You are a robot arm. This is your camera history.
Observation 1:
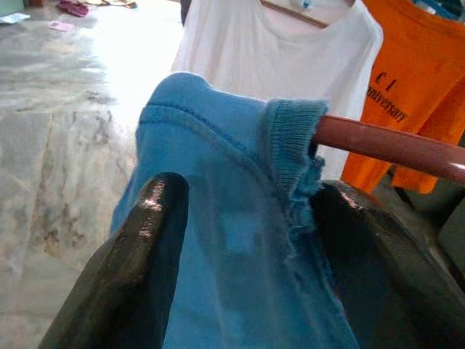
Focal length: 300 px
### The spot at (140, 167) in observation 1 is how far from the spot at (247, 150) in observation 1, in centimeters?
approx. 5.7 cm

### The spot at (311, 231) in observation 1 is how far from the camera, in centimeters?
approx. 8.9 cm

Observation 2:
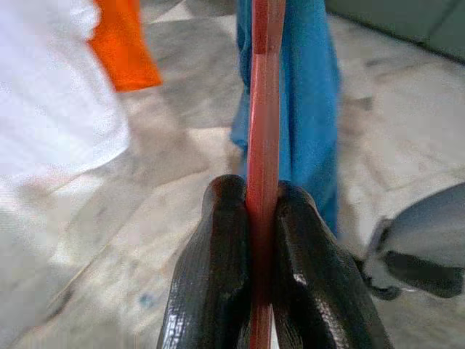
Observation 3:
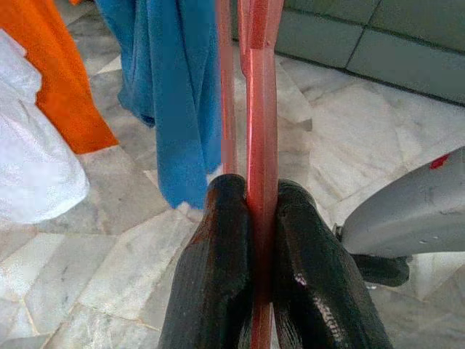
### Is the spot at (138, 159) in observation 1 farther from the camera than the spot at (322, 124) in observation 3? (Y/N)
N

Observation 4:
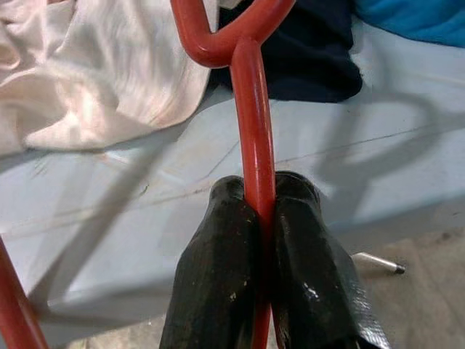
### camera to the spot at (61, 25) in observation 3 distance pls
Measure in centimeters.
approx. 60.4 cm

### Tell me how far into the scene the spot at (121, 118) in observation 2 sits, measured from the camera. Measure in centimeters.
approx. 78.3 cm

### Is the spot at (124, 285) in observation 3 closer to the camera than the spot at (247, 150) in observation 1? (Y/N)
N

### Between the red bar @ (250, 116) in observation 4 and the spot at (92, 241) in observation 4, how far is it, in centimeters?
approx. 9.9 cm

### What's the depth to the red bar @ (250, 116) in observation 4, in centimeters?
approx. 7.7 cm

